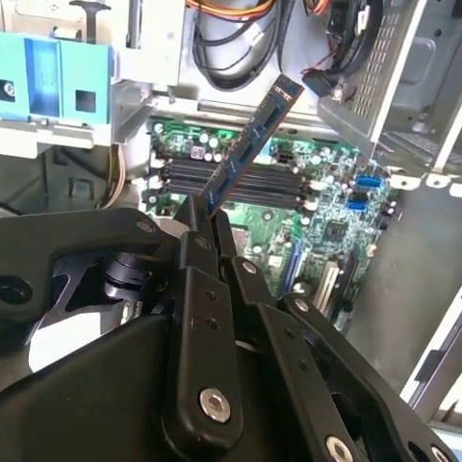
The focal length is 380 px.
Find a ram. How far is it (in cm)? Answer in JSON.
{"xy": [253, 144], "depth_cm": 14.2}
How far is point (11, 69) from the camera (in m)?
0.194
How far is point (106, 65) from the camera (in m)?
0.189
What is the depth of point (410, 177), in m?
0.218
